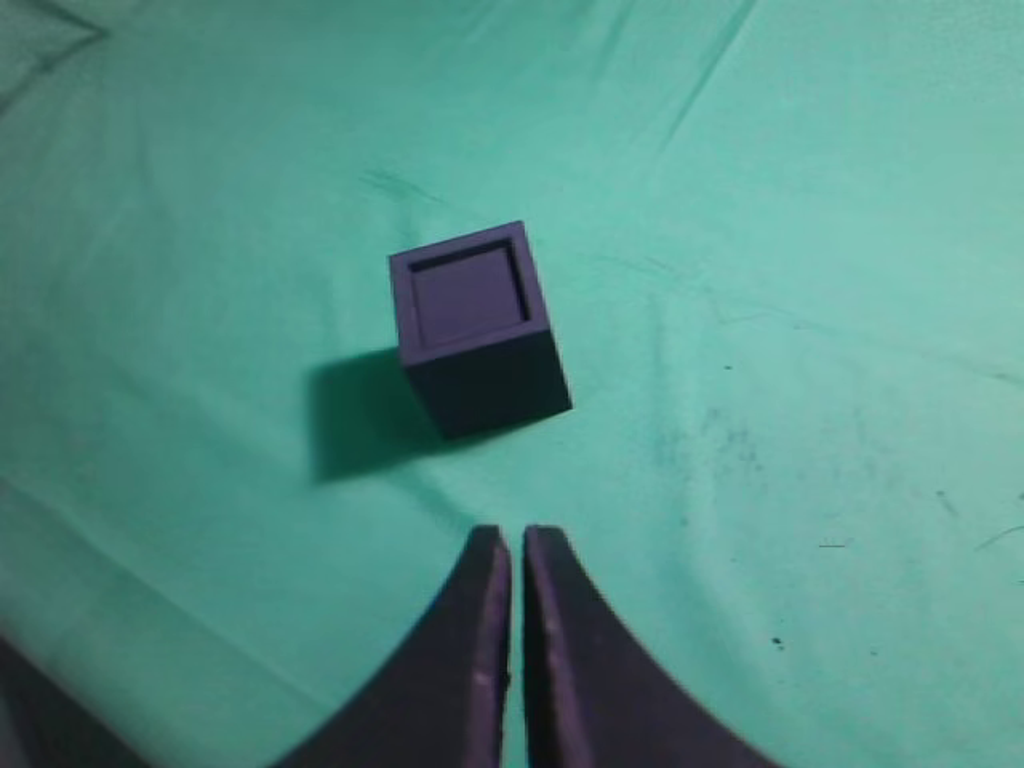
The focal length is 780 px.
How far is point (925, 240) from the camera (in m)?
0.49
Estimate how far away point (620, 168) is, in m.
0.57
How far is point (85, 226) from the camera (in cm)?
65.9
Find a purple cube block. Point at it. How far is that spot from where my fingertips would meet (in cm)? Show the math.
Where the fingertips would meet: at (507, 520), depth ≈ 12.1 cm
Purple cube block: at (477, 352), depth ≈ 40.5 cm
Ahead = object depth - fingertip depth = 40.5 - 12.1 = 28.4 cm
Right of the fingertips ≈ -1.8 cm
Down from the fingertips ≈ -2.7 cm
Total distance = √(ahead² + right² + down²) = √(28.4² + (-1.8)² + (-2.7)²) = 28.6 cm
